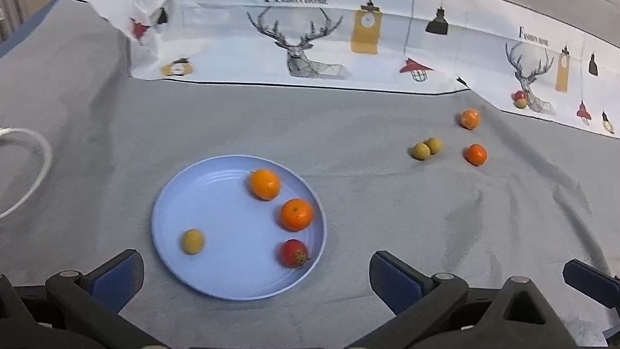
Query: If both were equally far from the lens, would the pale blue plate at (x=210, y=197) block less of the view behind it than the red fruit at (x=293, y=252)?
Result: no
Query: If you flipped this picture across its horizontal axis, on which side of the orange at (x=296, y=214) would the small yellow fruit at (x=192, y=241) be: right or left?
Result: left
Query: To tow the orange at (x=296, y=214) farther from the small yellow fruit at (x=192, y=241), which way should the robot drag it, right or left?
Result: right
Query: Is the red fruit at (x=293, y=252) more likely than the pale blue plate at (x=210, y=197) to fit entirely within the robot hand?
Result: yes
